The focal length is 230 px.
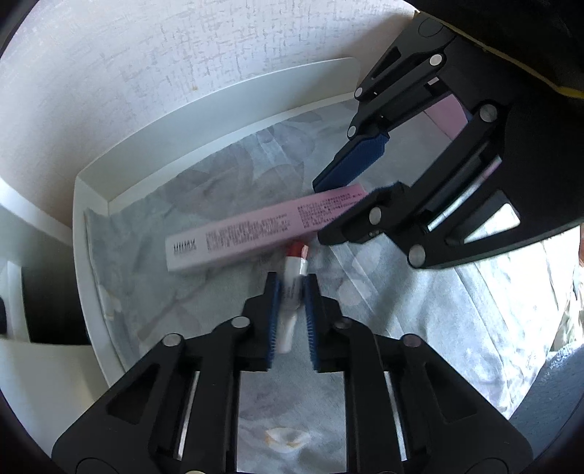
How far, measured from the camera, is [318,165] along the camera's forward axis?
178 millimetres

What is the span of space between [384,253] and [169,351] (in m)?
0.145

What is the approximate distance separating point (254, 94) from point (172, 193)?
0.111m

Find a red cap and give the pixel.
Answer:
(295,249)

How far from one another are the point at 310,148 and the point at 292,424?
0.710 ft

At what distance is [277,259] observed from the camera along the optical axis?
0.474ft

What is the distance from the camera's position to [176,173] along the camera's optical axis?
0.543ft

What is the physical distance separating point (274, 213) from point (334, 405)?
13.5cm

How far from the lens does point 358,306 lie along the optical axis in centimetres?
14.0

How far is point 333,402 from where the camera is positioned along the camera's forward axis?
0.385 feet

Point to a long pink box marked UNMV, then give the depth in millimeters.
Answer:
[255,229], 137 millimeters

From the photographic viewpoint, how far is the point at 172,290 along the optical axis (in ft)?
0.441

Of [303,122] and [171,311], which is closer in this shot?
[171,311]

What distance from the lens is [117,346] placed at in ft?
0.371

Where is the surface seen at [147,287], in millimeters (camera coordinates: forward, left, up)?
(135, 103, -34)

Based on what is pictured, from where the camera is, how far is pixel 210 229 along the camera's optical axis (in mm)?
134

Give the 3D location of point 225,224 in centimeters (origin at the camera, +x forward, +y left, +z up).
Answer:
(13.6, 4.1, 1.0)

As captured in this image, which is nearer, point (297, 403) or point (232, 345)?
point (232, 345)

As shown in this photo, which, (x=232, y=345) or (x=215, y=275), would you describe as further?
(x=215, y=275)
